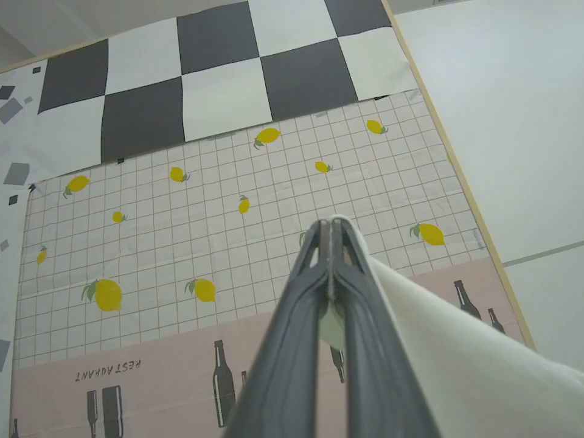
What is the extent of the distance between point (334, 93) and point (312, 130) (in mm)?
158

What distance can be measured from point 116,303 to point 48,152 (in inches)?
25.14

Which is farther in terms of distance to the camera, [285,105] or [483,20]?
[483,20]

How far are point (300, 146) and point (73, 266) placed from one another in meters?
0.766

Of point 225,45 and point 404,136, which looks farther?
point 225,45

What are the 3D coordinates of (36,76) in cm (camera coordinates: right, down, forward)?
(-104.2, -57.9, 122.7)

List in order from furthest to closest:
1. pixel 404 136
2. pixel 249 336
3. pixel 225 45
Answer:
pixel 225 45 > pixel 404 136 > pixel 249 336

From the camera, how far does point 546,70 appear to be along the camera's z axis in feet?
3.250

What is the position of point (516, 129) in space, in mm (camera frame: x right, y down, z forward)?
(777, -312, 948)

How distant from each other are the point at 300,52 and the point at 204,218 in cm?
66.8

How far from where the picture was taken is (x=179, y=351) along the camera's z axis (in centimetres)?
79.3

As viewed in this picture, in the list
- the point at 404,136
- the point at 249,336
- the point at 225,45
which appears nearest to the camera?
the point at 249,336

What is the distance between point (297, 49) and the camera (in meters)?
1.035

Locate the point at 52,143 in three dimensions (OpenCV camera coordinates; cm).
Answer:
(-85.3, -27.1, 109.4)

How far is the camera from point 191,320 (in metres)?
0.809

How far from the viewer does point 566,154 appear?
0.892 meters

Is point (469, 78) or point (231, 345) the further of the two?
point (469, 78)

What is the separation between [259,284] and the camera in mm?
800

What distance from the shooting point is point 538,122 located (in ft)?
3.085

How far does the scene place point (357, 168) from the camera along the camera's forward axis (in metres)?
0.844

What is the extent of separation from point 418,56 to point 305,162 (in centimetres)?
67.7

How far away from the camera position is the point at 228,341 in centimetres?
77.4

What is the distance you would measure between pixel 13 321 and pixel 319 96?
3.785ft
